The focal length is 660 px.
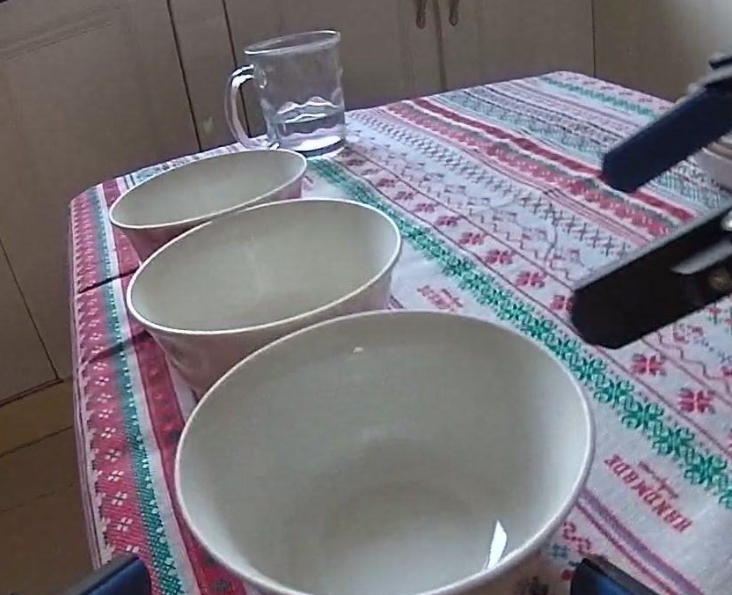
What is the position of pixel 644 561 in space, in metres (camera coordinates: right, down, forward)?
(0.084, 0.076, 0.172)

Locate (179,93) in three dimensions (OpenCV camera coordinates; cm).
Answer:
(-30.4, -34.5, 102.5)

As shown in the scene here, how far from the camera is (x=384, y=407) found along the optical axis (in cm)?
20.7

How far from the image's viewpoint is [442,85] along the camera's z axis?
1212mm

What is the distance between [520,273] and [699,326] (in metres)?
0.096

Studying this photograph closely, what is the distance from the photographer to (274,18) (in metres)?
1.034

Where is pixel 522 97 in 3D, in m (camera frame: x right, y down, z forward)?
(0.159, -0.210, 0.645)

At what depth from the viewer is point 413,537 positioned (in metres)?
0.191

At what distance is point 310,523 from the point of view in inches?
7.43

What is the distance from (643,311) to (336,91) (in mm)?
432

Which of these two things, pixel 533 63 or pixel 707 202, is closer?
pixel 707 202

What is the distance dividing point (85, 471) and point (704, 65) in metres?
1.186

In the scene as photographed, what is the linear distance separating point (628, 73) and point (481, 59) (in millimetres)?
314

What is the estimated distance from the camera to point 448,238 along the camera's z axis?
0.373 meters

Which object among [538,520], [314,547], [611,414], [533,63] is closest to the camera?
[538,520]

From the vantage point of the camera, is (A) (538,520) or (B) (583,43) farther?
(B) (583,43)

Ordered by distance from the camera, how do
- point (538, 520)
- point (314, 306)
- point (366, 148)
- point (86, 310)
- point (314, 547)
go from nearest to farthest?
point (538, 520) → point (314, 547) → point (314, 306) → point (86, 310) → point (366, 148)

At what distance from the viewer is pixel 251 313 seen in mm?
295

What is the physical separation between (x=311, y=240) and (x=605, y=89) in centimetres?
48.9

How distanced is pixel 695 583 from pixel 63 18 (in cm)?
106.2

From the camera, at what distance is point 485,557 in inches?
7.11

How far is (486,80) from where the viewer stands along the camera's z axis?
4.060 ft
